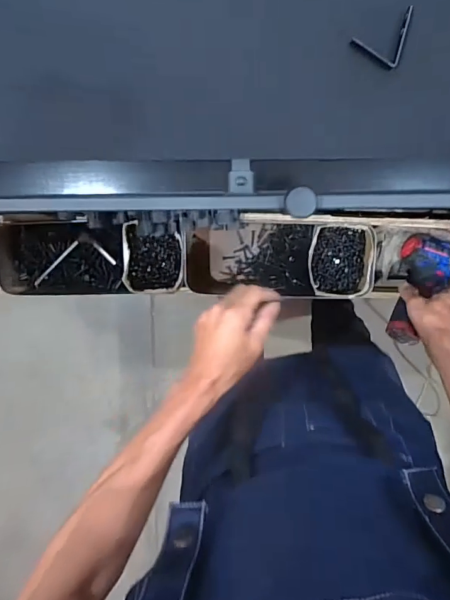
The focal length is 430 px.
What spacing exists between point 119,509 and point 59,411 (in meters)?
1.389

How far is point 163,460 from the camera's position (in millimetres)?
474

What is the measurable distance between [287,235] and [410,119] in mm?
273

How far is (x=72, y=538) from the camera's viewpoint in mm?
421

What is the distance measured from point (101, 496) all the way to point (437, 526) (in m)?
0.309

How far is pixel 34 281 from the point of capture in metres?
0.769

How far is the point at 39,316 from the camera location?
1.594 meters

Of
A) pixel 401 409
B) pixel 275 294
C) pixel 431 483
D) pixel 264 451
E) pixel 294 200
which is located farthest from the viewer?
pixel 401 409

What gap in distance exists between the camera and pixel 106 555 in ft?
1.396

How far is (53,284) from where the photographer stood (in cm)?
77.8

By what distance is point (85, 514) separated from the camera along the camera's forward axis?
43.5 centimetres

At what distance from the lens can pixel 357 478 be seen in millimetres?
377

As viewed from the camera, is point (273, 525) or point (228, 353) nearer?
point (273, 525)

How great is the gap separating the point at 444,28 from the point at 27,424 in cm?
185.3

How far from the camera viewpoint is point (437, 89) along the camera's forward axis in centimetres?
51.1

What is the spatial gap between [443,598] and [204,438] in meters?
0.412

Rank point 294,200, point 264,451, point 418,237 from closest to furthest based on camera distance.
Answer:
1. point 294,200
2. point 264,451
3. point 418,237

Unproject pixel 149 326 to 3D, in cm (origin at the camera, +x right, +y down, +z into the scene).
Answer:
(-24.6, 8.1, 145.2)

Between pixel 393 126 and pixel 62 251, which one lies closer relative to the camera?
pixel 393 126

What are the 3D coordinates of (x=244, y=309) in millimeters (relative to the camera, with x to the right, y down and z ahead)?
(24, 10, 507)

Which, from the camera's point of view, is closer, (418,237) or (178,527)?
(178,527)

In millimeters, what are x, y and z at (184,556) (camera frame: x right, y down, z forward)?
(-26, 170, 306)

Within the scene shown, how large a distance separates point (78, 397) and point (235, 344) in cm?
130.4
